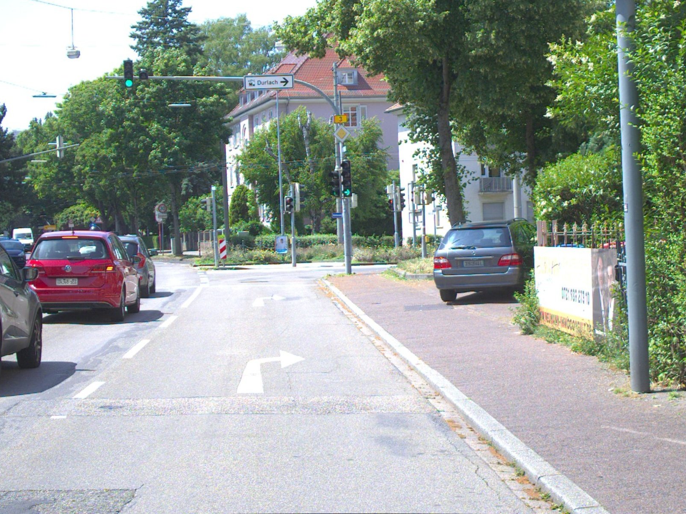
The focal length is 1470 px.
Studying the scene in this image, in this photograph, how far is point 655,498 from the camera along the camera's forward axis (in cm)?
814

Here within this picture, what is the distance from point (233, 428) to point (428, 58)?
2460 centimetres

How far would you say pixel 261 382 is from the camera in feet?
49.3

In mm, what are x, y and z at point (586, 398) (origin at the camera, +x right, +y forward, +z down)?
(2098, 12654, 1211)

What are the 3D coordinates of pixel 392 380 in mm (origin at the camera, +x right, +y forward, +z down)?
(514, 15338, 1281)

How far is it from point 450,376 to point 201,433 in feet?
15.1

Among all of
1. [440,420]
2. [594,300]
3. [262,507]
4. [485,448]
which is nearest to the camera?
[262,507]

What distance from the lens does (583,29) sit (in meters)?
35.6

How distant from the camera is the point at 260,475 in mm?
9245

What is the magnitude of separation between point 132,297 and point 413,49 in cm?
1254

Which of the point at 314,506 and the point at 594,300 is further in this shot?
the point at 594,300

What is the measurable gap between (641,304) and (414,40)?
2135 cm

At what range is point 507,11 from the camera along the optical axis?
35446mm

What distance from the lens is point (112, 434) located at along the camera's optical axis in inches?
442

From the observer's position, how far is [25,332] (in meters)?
13.6

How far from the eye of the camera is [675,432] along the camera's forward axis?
405 inches

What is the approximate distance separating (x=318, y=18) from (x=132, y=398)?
26.2m

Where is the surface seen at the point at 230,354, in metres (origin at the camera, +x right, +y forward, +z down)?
(-1.43, 18.72, 1.23)

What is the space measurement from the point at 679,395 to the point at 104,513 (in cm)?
595

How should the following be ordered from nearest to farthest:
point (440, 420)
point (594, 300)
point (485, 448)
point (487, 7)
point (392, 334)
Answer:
point (485, 448), point (440, 420), point (594, 300), point (392, 334), point (487, 7)

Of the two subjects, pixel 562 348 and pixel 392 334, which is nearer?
pixel 562 348

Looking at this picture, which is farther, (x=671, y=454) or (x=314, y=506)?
(x=671, y=454)

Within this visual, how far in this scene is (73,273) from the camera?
24.9 metres
